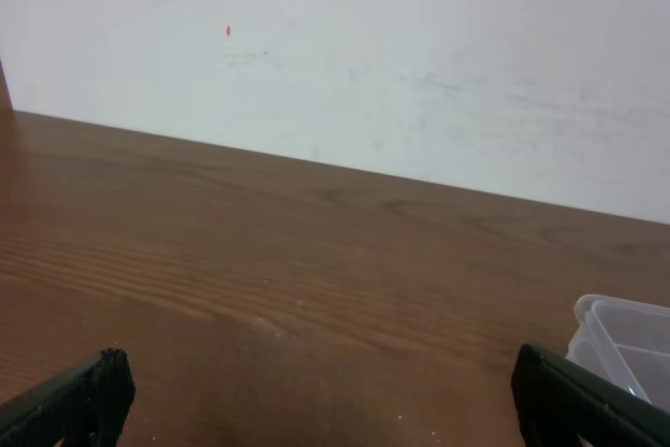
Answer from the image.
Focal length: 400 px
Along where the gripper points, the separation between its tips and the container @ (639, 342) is 127 millimetres.
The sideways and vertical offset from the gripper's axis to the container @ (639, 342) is 210 millimetres to the right and 109 millimetres down.
